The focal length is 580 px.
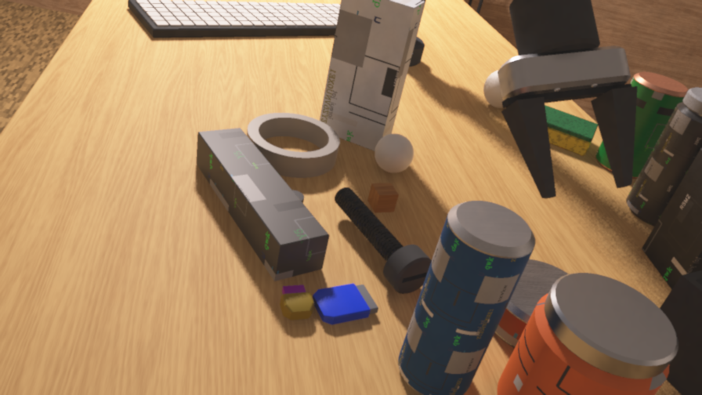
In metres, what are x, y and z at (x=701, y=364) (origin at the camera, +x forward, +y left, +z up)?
(0.423, -0.257, -0.123)

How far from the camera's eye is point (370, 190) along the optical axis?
0.572 m

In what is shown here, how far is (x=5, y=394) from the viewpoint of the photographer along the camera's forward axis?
0.335 m

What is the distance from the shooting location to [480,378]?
0.415 metres

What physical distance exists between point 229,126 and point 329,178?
14.0 cm

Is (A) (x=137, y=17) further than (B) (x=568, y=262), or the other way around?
(A) (x=137, y=17)

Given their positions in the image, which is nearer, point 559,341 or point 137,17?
point 559,341

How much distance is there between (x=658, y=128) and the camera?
2.296 feet

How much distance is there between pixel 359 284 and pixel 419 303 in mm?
108

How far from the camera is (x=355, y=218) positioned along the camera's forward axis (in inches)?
20.33

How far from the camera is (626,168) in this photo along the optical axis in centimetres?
49.1

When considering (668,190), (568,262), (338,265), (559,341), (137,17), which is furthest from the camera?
(137,17)

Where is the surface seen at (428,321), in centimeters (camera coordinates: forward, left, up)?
(36.3, -4.9, -7.8)

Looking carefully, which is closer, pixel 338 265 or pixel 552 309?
pixel 552 309

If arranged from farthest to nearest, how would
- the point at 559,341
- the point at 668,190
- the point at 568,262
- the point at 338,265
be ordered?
the point at 668,190 → the point at 568,262 → the point at 338,265 → the point at 559,341

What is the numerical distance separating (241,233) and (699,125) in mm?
467

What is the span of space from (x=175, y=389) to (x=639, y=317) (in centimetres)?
28.8

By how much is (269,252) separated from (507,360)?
0.200 meters

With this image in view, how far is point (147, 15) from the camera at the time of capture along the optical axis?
862mm

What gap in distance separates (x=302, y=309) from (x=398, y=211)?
0.611 feet

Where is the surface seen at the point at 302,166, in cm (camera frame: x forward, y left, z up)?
(58.5, 4.9, 3.1)

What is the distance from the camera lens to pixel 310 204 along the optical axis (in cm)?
55.6

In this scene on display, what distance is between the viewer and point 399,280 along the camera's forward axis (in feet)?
1.496
